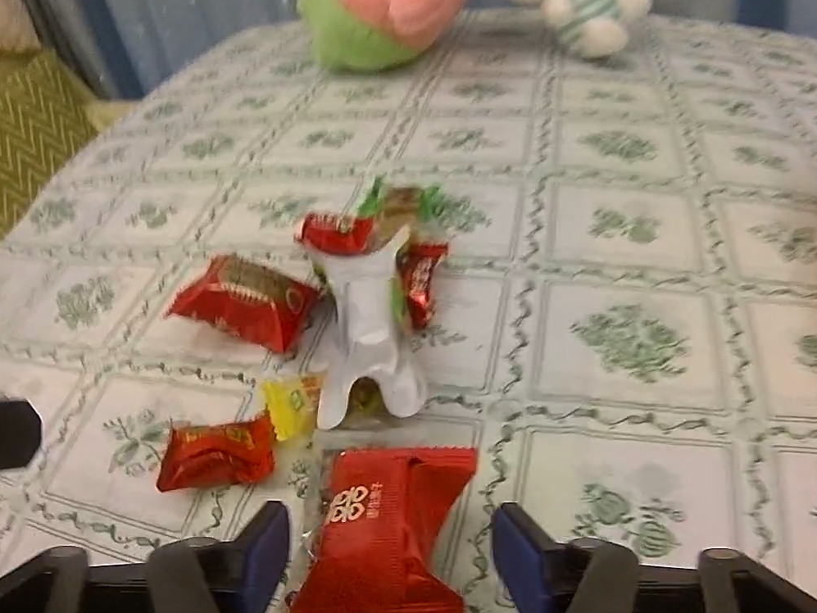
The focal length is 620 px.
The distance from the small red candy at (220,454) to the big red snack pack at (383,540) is 3.6 inches.
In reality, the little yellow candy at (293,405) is 0.8 inches wide.
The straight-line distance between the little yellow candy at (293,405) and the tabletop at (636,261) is 7.0 inches.
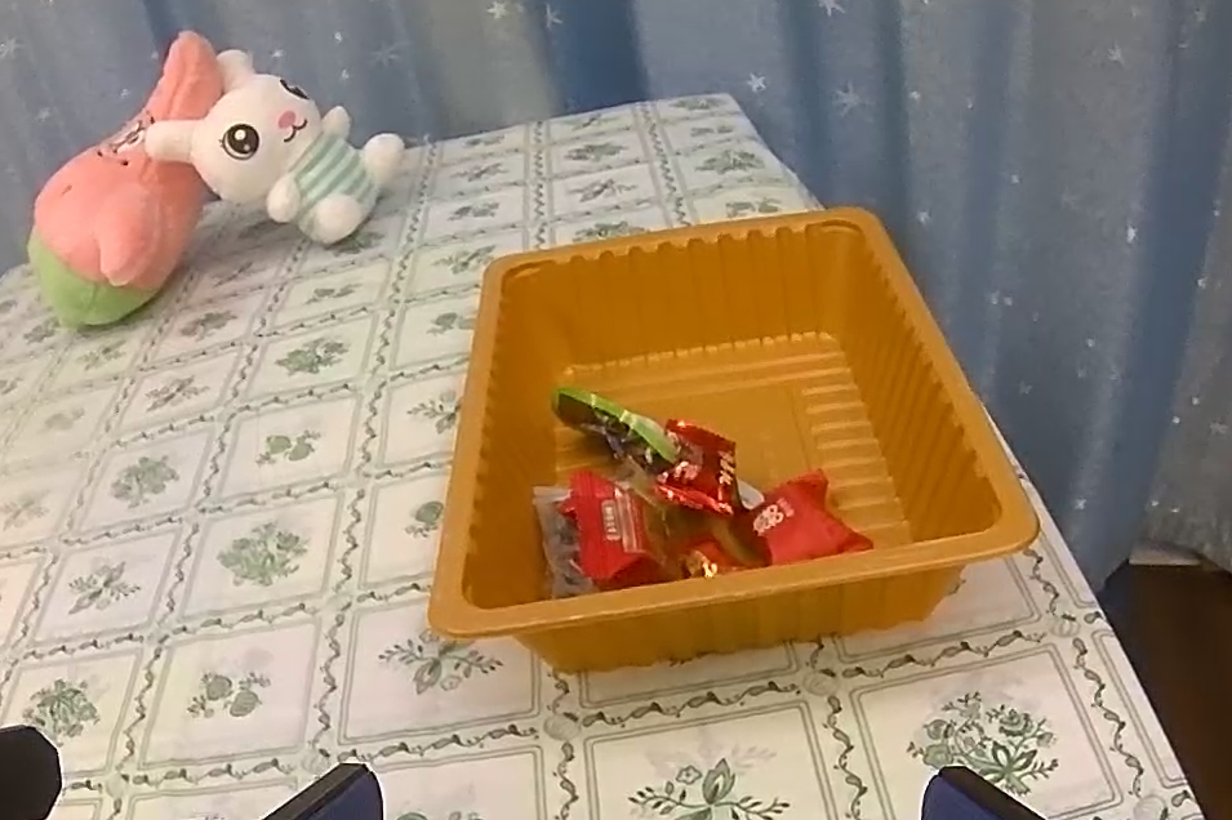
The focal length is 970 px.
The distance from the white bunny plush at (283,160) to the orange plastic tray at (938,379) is 20.6 inches.
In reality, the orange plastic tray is 8.3 inches wide.
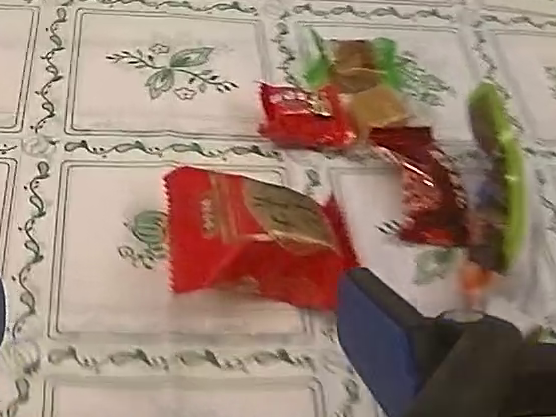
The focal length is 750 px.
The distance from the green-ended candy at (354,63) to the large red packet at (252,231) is 4.7 inches.
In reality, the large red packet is 1.3 inches wide.
